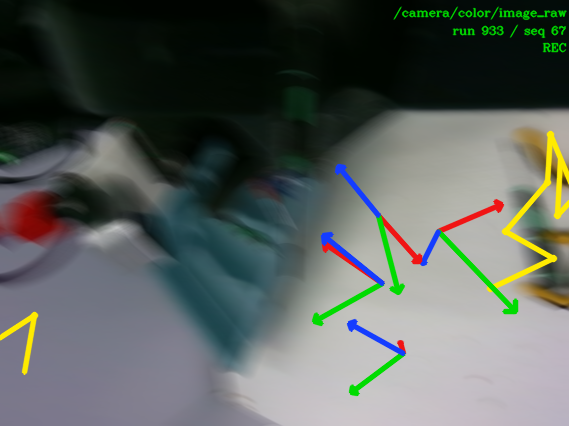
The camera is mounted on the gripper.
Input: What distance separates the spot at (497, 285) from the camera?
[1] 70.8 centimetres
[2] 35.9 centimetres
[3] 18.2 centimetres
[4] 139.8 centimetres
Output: 2
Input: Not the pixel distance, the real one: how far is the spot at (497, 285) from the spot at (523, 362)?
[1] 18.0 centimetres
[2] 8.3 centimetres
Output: 2
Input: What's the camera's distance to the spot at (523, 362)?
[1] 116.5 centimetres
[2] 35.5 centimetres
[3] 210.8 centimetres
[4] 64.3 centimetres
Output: 2
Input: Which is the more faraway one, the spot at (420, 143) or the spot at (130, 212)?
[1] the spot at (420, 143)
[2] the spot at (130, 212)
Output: 1
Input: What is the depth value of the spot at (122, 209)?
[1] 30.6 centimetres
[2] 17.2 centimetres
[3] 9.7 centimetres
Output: 2
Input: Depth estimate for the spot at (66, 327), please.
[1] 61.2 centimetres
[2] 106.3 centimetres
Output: 1
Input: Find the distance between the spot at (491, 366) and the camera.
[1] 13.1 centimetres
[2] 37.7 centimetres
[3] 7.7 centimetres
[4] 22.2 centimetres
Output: 2
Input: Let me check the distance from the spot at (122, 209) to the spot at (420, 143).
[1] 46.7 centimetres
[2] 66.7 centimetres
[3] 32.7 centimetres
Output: 3
